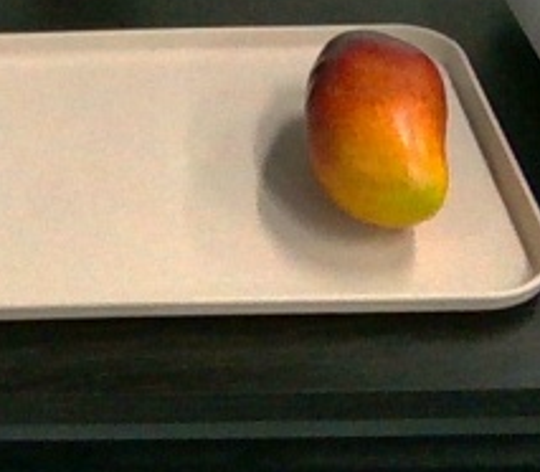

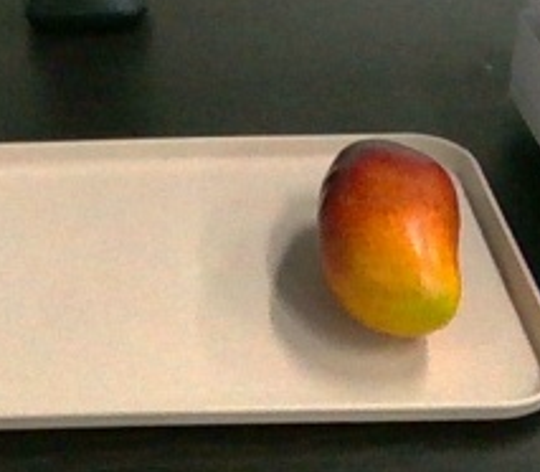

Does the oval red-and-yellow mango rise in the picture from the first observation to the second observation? no
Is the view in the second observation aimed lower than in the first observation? no
